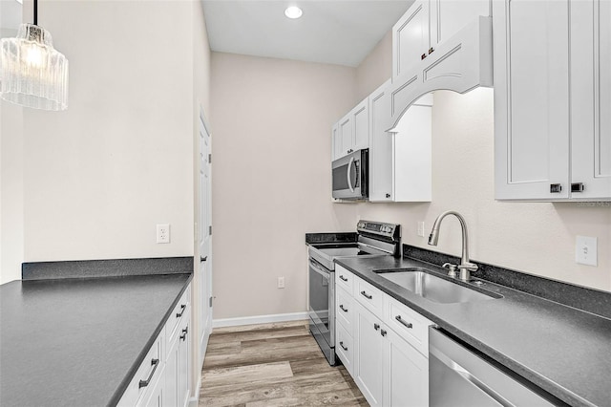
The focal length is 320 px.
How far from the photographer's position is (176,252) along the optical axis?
1.97 metres

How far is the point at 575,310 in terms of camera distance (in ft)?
4.26

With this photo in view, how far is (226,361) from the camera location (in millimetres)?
2715

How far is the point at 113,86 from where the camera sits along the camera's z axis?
6.19 ft

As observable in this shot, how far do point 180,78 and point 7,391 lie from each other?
67.2 inches

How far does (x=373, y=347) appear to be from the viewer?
1.90 meters

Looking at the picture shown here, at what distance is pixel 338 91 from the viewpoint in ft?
12.3

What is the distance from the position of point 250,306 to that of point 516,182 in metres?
2.96

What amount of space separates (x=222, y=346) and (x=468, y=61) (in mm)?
2943

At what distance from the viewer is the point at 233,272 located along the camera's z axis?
11.3 feet

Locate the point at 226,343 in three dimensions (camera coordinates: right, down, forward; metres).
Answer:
(-0.76, 1.34, 3.06)

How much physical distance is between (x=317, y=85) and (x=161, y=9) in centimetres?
203

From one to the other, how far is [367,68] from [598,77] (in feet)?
9.15

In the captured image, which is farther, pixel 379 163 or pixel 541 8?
pixel 379 163

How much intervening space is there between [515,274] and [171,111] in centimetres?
213

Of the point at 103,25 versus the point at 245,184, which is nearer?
the point at 103,25

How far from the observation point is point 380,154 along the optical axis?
7.98 feet

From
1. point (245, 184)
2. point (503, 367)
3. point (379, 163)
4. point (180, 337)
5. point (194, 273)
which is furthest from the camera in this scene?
point (245, 184)

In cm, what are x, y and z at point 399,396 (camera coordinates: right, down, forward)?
(47, 97, 160)

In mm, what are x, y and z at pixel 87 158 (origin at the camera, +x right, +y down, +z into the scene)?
(-1277, -266, 1863)

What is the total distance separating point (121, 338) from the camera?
1.05 metres

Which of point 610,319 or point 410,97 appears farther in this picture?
point 410,97

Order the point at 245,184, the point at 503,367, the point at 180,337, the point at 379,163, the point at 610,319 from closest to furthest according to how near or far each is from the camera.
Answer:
the point at 503,367
the point at 610,319
the point at 180,337
the point at 379,163
the point at 245,184
